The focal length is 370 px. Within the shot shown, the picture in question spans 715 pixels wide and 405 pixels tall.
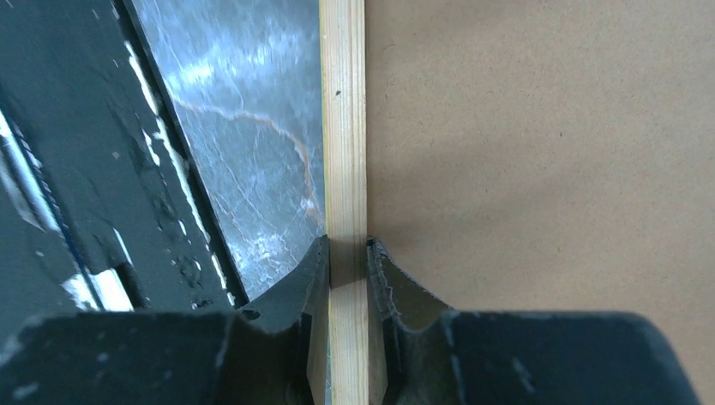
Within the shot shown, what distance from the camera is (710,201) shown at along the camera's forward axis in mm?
180

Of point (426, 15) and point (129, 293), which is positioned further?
point (129, 293)

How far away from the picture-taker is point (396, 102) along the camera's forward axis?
16.1cm

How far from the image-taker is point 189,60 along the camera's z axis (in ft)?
0.521

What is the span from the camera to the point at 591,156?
0.563ft

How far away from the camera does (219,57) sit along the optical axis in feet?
0.523

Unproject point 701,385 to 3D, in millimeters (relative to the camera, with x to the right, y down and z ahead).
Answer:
(186, 99, 202)

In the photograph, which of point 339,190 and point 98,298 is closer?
point 339,190

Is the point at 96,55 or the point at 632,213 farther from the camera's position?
the point at 632,213

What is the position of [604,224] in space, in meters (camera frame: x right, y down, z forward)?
(0.120, 0.011, 0.179)

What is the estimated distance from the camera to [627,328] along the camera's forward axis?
1.35 inches

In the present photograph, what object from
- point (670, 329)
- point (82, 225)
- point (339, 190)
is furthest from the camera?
point (670, 329)

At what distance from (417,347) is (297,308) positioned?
50 mm

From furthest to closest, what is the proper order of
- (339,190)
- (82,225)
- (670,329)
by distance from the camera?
(670,329) → (82,225) → (339,190)

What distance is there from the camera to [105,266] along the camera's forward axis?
0.564 ft

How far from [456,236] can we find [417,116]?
5.9 cm

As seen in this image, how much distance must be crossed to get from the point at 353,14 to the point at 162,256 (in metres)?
0.137

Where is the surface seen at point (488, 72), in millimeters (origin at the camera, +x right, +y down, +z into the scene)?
(57, -56, 161)

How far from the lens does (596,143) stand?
0.170 m

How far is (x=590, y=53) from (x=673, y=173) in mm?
72

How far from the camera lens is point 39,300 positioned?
17.1cm

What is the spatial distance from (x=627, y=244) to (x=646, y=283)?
0.025 meters
